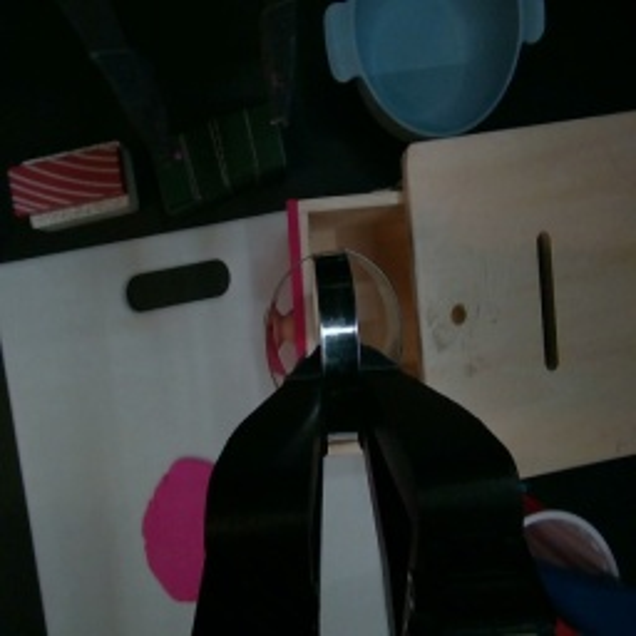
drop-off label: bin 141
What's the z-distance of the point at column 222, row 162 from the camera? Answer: about 27.5 cm
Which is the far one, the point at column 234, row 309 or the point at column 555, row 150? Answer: the point at column 234, row 309
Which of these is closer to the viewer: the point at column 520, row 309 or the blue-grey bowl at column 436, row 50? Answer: the point at column 520, row 309
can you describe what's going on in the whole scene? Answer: a black gripper is reaching over a pale wooden box with a pink-edged drawer partly open, and something clear and round is near its tip. a white board with a pink patch lies to the left, and a blue bowl sits at the top. a red striped block and a dark green one are at the upper left, all on a dark surface.
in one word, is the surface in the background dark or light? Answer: dark
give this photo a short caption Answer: gripper over a small wooden drawer
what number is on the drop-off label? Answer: bin 141
